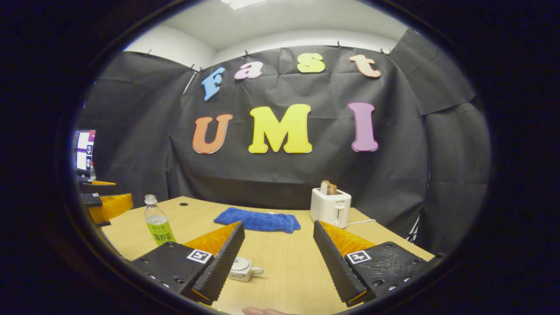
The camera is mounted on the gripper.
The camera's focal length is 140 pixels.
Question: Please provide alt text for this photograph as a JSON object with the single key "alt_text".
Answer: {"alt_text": "Fisheye view of two gripper jaws over a wooden table with a bottle, a cloth and a toaster, with colourful letters on a black backdrop."}

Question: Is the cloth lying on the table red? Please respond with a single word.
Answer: No

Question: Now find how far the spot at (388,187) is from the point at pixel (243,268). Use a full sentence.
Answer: The segment joining the point at pixel (243,268) and the spot at (388,187) has a length of 778 millimeters.

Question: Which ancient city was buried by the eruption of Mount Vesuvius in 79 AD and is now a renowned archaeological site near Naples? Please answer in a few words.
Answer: Pompeii

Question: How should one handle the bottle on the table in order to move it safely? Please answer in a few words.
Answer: Grip its body gently, keeping it upright.

